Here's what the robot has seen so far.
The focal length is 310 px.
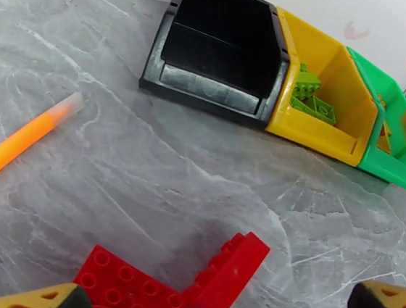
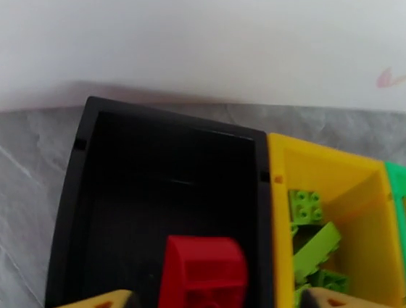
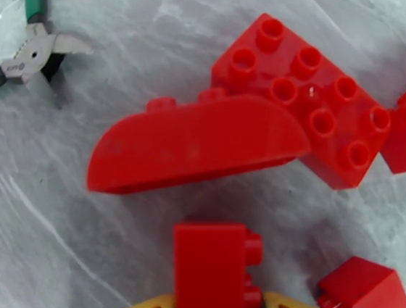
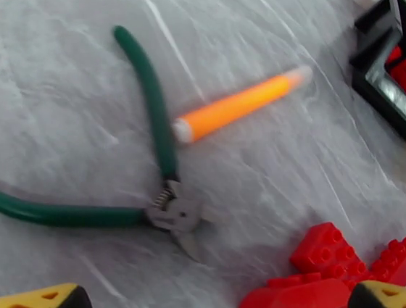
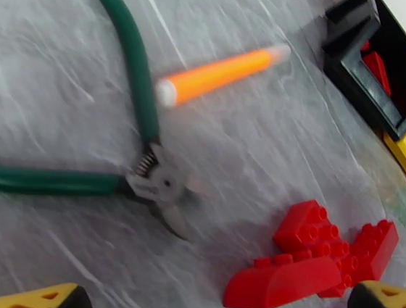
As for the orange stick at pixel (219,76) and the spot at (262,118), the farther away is the spot at (262,118).
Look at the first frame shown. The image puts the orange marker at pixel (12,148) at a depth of 183 mm.
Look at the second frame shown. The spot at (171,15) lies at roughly 200 mm from the camera.
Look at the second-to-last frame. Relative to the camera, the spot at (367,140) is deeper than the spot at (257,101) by 54 mm.
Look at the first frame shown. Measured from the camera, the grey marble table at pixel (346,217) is 290 mm away.
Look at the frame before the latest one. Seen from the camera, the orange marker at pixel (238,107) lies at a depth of 193 mm.
